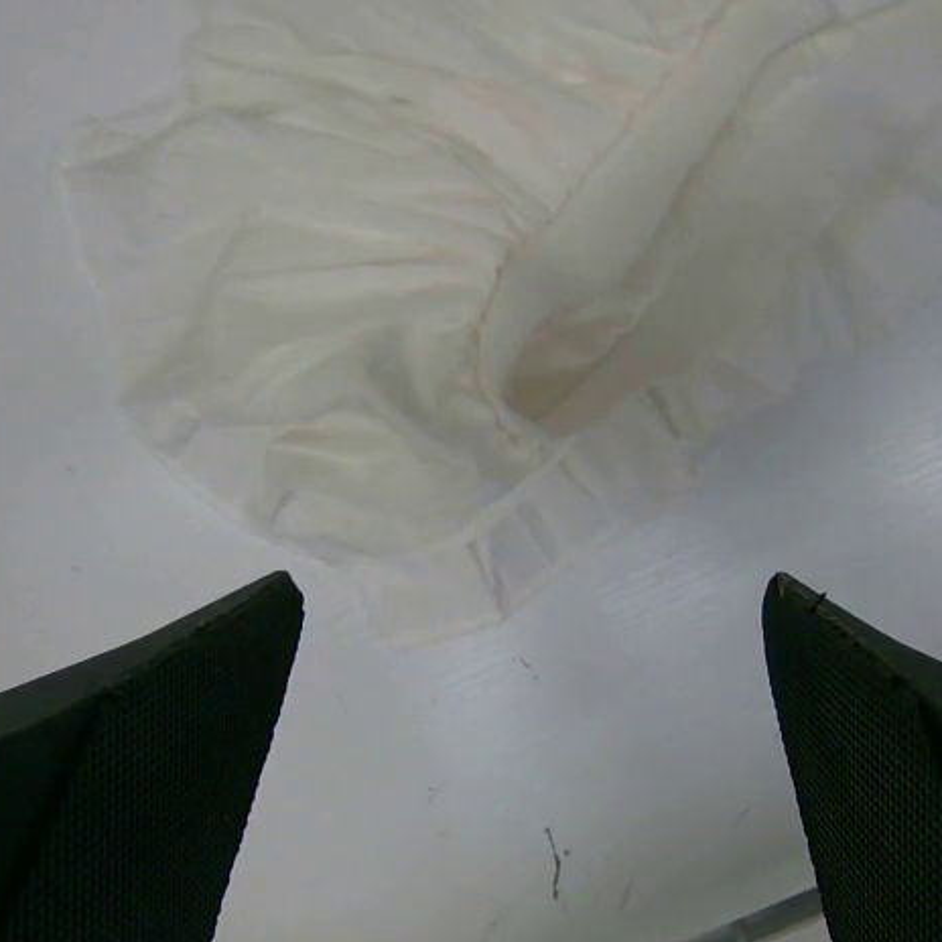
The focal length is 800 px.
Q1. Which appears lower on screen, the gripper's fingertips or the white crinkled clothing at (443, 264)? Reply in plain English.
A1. The gripper's fingertips are lower in the shot.

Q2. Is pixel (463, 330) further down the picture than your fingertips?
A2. No.

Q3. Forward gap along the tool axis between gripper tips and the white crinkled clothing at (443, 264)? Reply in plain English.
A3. 17.8 centimeters along the approach axis.

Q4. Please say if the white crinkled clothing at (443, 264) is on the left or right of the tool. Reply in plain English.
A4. Going by the photo, left.

